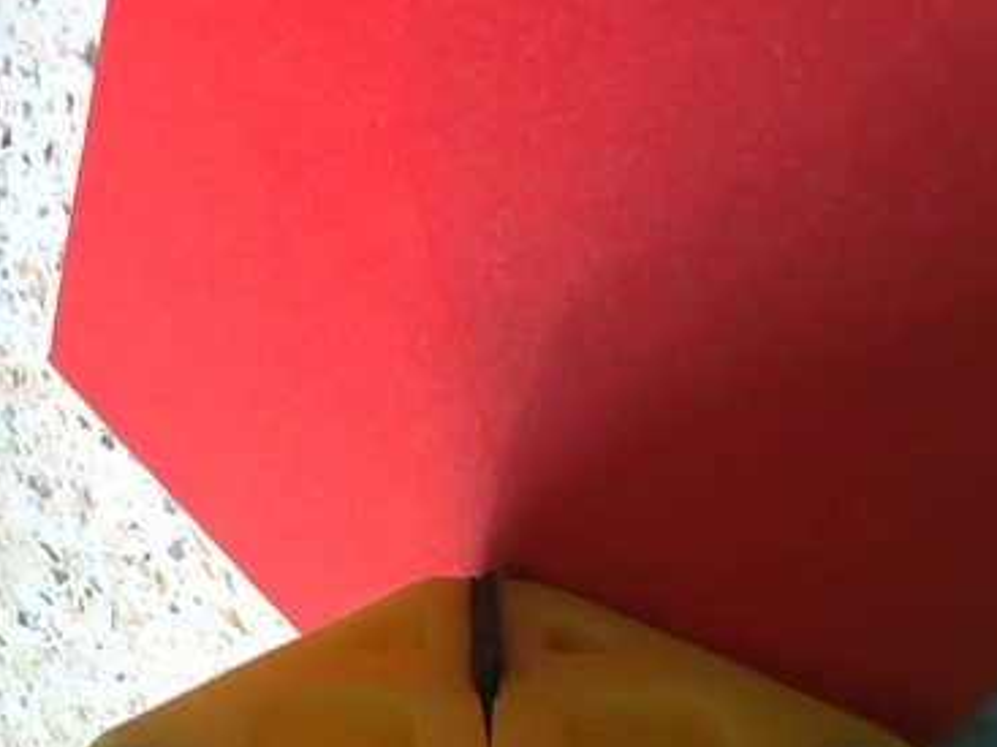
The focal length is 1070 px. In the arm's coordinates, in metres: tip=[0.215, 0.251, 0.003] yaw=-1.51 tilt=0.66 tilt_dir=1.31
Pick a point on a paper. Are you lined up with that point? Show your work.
Paper: at (694, 129)
Going straight down, the gripper lands at: (496, 641)
Offset right in the image ≈ 0.018 m
Offset up in the image ≈ 0.047 m
Image right, in the arm's axes = (cos(yaw), sin(yaw)) = (cos(-1.51), sin(-1.51)) = (0.061, -0.998)
Image up, in the arm's axes = (-sin(yaw), cos(yaw)) = (0.998, 0.061)
Move = offset right × image right + offset up × image up = 0.018 × (0.061, -0.998) + 0.047 × (0.998, 0.061) = (0.048, -0.015) m
Goal = tip + move = (0.215, 0.251) + (0.048, -0.015) = (0.263, 0.236) m
Length of the move = √(0.048² + (-0.015)²) = 0.050 m
Lined up (within 0.02 m)? 0.050 ≥ 0.02, so no
